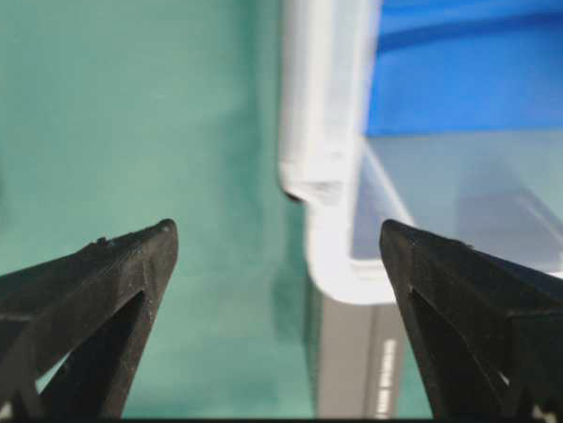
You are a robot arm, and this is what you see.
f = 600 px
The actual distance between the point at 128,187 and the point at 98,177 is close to 0.020 metres.
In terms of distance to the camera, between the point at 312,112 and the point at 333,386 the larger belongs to the point at 333,386.
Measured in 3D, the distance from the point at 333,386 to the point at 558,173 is 0.208 metres.
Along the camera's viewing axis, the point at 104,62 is 0.345 metres out.
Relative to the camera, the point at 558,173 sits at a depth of 0.408 metres.
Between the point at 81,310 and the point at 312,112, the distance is 0.128 metres.
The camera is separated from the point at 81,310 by 0.104 metres.
